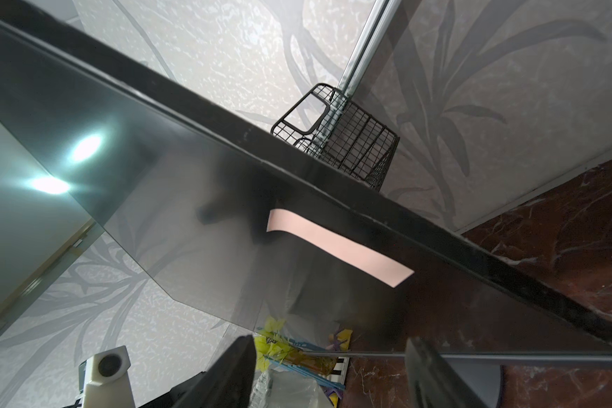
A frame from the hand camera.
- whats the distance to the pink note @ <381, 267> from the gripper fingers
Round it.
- 5 cm
